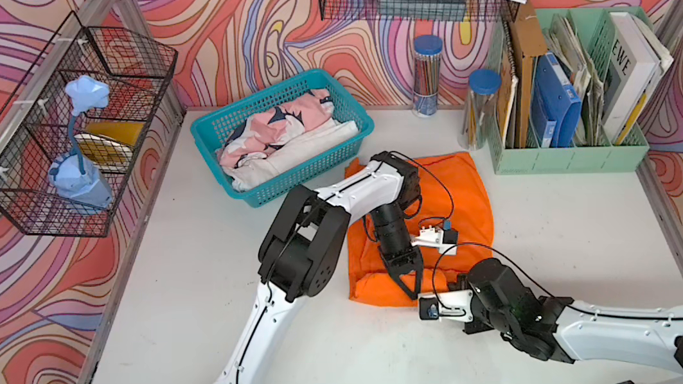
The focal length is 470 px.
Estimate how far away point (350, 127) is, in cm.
108.6
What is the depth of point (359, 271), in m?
0.938
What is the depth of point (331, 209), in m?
0.635
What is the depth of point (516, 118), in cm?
97.2
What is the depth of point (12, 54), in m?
0.714
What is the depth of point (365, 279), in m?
0.858
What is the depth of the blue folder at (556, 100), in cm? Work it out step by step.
Endpoints: (556, 53), (556, 148)
Real size ≈ 20.3 cm
Size in the image = 148 − 53 = 95 px
Distance from the camera = focal length × real size / size in the image = 470 × 20.3 / 95 = 100.4 cm
